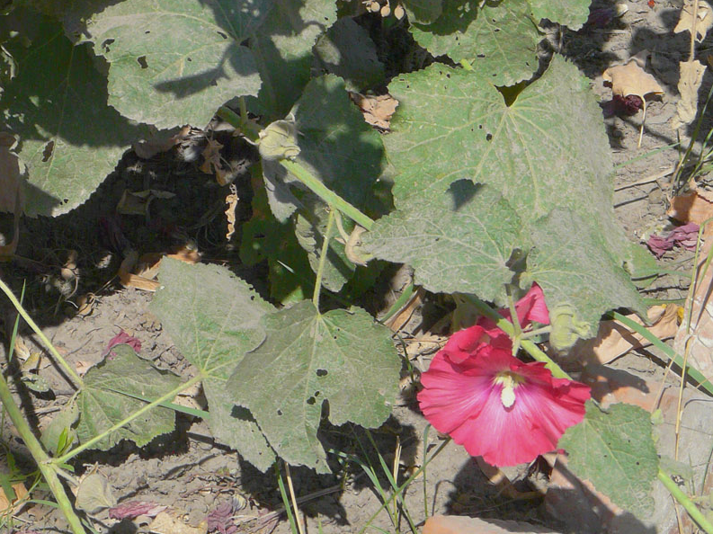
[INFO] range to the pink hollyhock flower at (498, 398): 95.8 cm
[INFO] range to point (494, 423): 95.7 cm
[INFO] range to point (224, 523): 111.8 cm
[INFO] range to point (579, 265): 94.9 cm
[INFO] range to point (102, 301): 122.7 cm
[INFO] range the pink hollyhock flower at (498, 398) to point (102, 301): 36.3 cm
